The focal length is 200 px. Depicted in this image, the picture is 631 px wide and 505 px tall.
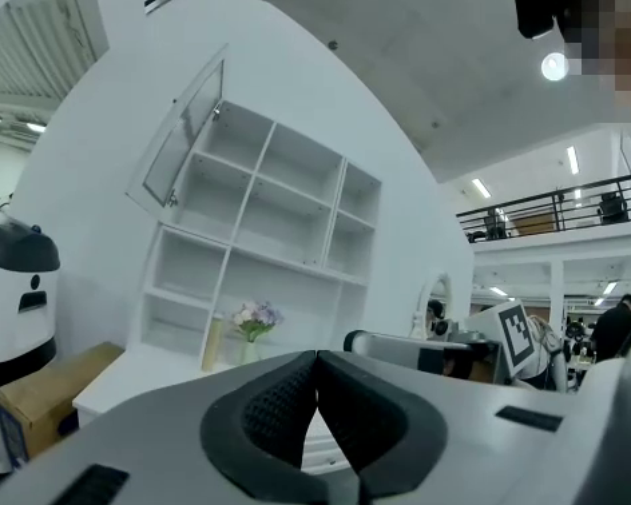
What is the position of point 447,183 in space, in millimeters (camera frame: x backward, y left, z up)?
(-5053, -3761, 1979)

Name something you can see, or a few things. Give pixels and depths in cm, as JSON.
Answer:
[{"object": "cabinet door", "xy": [187, 135], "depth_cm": 61.0}]

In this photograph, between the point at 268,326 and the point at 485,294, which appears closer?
the point at 268,326

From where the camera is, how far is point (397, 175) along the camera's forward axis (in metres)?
1.64

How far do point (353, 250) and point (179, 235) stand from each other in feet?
3.02

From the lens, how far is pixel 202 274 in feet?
3.07

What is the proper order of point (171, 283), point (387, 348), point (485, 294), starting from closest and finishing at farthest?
point (387, 348) → point (171, 283) → point (485, 294)

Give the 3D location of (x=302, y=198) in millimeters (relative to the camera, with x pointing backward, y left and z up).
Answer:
(-976, 62, 267)

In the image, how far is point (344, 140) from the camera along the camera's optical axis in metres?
1.41

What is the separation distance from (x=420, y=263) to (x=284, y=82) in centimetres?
183.7

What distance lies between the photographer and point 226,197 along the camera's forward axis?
1.00 meters

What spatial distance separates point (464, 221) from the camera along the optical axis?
433.5 cm

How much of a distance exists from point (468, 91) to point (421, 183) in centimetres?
391.2

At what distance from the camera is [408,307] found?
1555 millimetres

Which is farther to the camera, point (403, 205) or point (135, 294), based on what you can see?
point (403, 205)

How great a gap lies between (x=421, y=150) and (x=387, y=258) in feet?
16.93

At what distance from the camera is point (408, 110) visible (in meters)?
4.04

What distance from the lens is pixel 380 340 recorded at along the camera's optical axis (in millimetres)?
159
